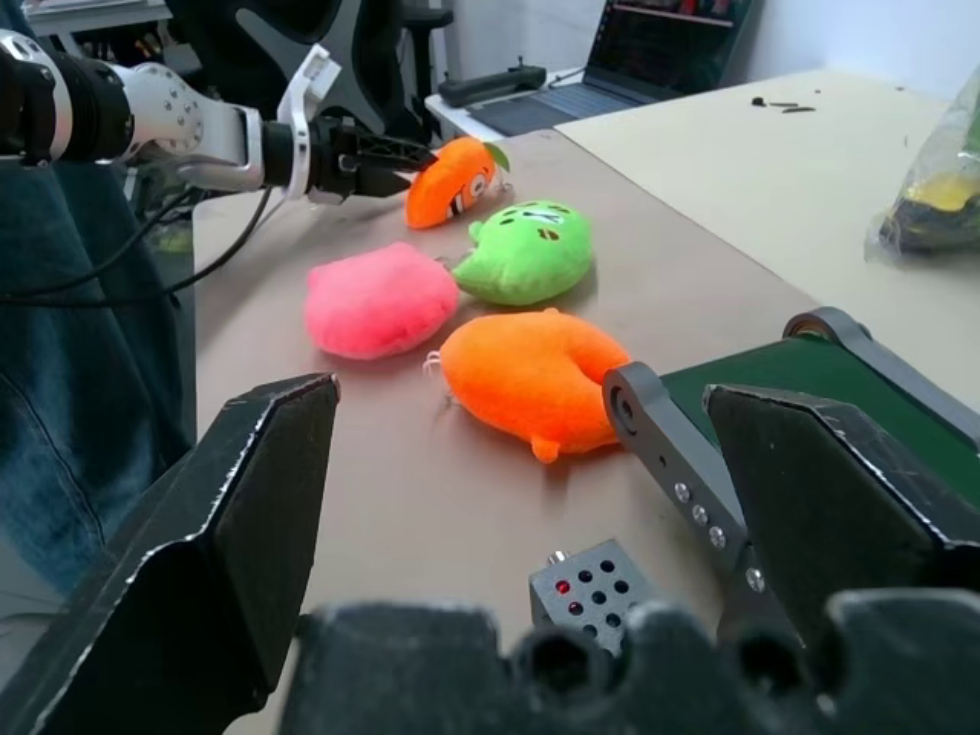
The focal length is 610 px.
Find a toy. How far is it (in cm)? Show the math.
Position in the image: (378, 302)
Edges: (306, 326), (452, 281)
Span in the image = √((452 - 306)² + (326 - 281)²) = 153 px
Physical span ≈ 9.5 cm
Distance = focal length · physical span / span in the image = 610 · 9.5 / 153 = 37.9 cm
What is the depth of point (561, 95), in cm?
112.1
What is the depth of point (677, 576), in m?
0.26
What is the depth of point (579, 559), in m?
0.23
